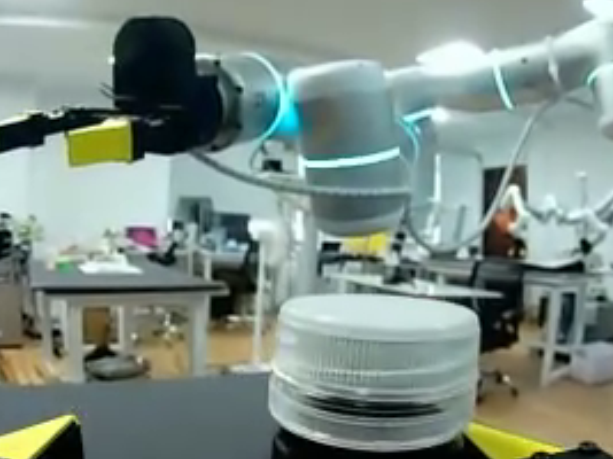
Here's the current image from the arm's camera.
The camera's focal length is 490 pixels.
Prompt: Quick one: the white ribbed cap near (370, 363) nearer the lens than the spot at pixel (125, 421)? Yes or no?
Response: Yes

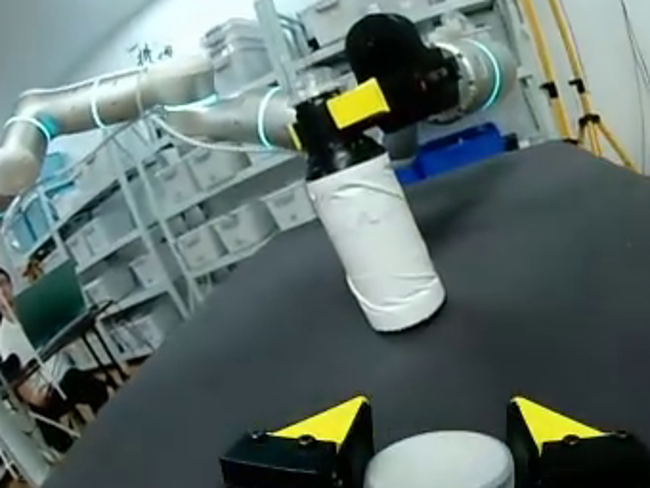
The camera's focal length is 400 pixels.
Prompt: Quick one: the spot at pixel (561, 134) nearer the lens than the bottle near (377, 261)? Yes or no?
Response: No

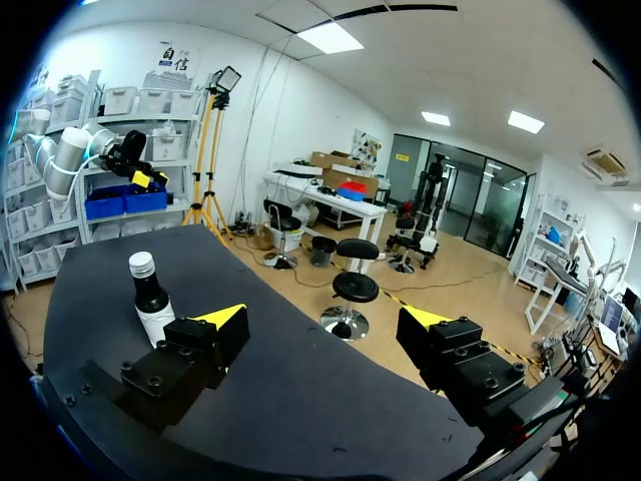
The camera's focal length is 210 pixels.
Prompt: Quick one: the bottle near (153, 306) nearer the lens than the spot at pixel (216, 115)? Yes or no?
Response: Yes

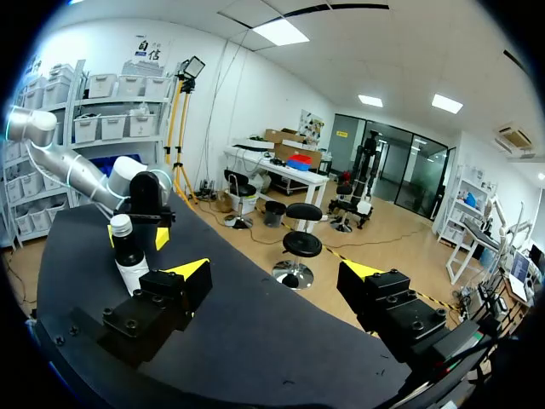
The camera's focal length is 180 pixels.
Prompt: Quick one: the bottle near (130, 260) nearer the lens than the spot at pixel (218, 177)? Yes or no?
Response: Yes

